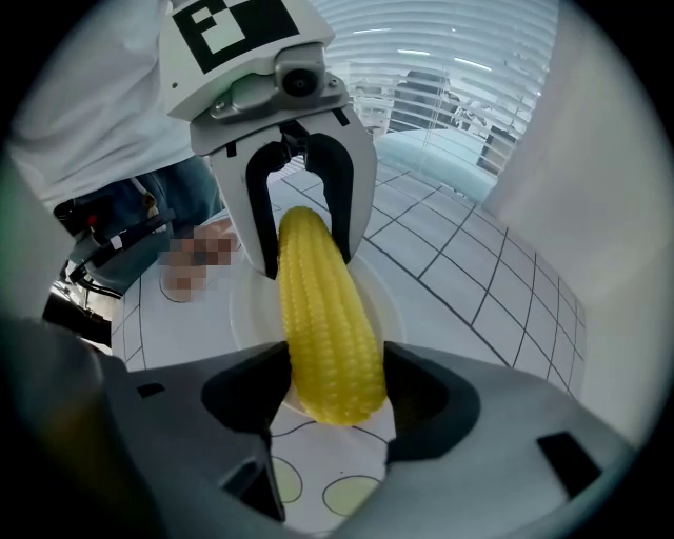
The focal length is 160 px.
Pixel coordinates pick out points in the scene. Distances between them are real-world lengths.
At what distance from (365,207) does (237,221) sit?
0.295ft

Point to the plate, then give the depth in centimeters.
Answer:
(250, 304), 13.6 centimeters

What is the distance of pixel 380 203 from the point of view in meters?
0.21

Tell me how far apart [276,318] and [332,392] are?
8.6cm

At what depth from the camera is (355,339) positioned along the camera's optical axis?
0.07 m

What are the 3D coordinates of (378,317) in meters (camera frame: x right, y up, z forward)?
(0.033, -0.040, 0.121)

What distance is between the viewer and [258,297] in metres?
0.14

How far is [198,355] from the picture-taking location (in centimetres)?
10.9

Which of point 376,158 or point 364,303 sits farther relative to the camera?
point 364,303

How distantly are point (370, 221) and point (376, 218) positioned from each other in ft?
0.04

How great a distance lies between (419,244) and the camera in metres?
0.17

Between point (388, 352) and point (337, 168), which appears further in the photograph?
point (337, 168)

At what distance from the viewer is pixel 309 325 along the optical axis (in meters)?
0.08

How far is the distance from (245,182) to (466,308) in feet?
0.69

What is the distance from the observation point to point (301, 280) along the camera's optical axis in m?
0.10

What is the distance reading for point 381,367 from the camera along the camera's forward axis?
73 mm

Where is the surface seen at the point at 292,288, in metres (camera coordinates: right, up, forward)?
(-0.027, -0.013, 0.096)

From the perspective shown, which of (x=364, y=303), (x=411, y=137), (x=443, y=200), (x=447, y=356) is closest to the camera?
(x=447, y=356)
